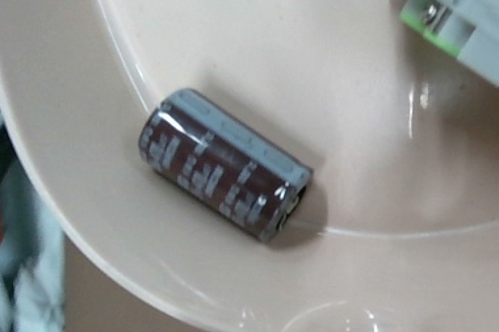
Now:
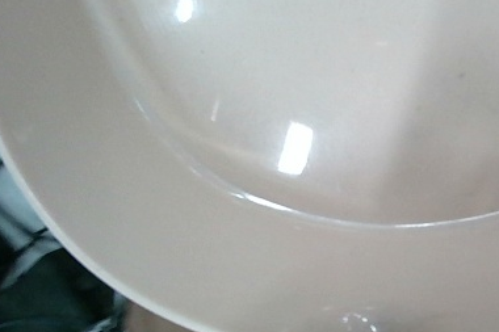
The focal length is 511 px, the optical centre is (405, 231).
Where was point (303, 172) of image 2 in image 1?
[212, 47]
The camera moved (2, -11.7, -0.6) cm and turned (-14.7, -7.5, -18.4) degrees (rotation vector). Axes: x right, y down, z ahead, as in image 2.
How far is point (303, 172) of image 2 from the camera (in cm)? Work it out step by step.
In image 1: (212, 47)
Lens distortion: small
Corrected for the turn = (212, 47) rotated by (14.7, 7.5, 18.4) degrees = (358, -158)
Shift in y = -158 - 172 = -330 px
Pixels from centre = -158 - 231 = -389 px
Depth = (focal length × move down - pixels from centre × move ahead) / shift = (511 × (-11.7) - (-389) × (-0.6)) / (-330) = (-5978.7 - 233.4) / (-330) = -6212.1 / (-330) = 18.8 cm
